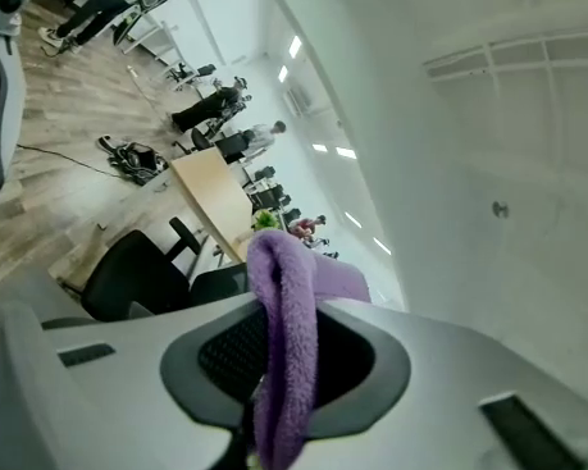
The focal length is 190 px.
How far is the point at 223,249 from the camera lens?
1.194 meters

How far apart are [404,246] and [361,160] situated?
1.510 m

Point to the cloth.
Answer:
(285, 332)

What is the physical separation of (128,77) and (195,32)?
2185 mm

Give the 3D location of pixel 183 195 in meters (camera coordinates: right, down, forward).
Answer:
(-0.622, -0.205, 0.976)

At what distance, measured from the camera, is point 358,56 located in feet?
4.666

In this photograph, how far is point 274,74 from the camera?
4040 millimetres

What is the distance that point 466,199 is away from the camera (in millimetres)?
2135

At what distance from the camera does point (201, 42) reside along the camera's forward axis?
9.038 feet

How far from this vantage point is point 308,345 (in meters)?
0.077

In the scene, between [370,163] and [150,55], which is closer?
[370,163]

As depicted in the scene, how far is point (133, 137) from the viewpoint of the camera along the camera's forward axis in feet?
5.153

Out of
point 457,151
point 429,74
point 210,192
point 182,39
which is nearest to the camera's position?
point 210,192

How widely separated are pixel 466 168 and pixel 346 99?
6.290 ft

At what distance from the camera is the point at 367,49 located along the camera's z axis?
138.2cm

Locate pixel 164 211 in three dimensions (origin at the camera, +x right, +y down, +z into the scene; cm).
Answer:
(-134.4, -19.4, 176.9)

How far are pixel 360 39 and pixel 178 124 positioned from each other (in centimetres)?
321.6

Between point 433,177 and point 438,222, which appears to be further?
point 438,222
